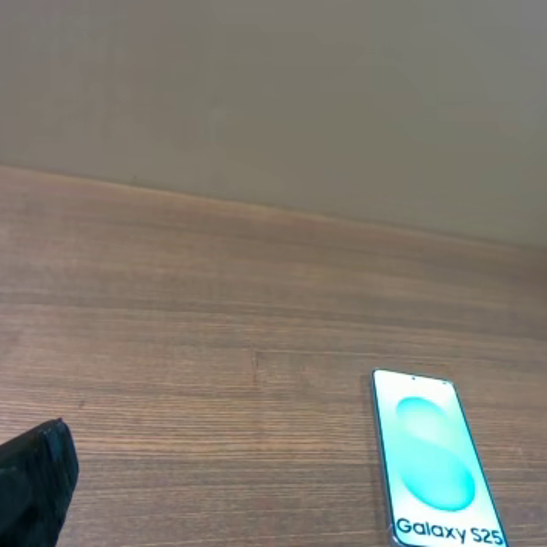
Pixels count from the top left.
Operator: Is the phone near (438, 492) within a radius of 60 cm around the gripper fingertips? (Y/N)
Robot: Y.
